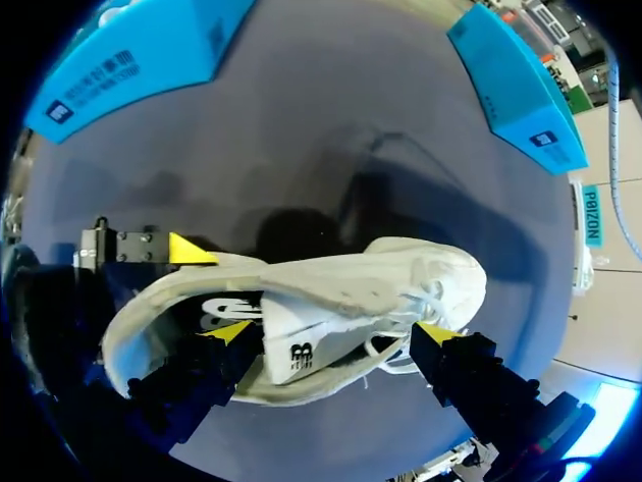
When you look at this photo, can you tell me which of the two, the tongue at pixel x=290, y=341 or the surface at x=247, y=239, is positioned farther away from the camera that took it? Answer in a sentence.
Of the tongue at pixel x=290, y=341 and the surface at x=247, y=239, the one with the larger depth is the surface at x=247, y=239.
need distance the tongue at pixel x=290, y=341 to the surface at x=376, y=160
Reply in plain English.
Straight-line distance, the tongue at pixel x=290, y=341 to the surface at x=376, y=160: 18 cm.
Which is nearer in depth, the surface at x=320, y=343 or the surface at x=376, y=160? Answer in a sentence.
Looking at the surface at x=320, y=343 and the surface at x=376, y=160, the camera sits closer to the surface at x=320, y=343.
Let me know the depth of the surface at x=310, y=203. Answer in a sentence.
From where the picture was taken, the surface at x=310, y=203 is about 18 cm away.
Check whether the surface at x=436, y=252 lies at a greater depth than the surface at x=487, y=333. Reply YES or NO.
NO
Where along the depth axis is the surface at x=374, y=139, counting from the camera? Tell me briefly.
The surface at x=374, y=139 is at a depth of 20 cm.
